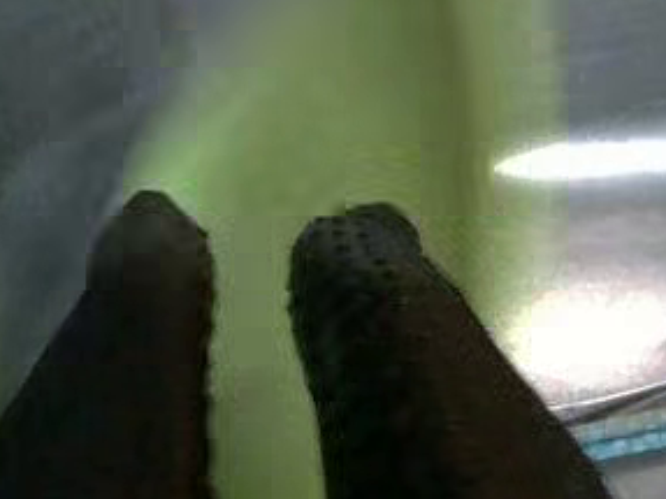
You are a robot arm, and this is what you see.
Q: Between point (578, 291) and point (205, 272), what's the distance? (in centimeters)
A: They're about 33.4 cm apart.
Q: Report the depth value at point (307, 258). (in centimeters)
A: Estimated at 9.3 cm.
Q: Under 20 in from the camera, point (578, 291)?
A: yes
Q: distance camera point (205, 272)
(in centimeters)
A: Its depth is about 8.7 cm.
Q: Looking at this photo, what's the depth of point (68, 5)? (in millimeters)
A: About 357 mm.
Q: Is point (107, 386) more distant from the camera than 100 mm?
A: no
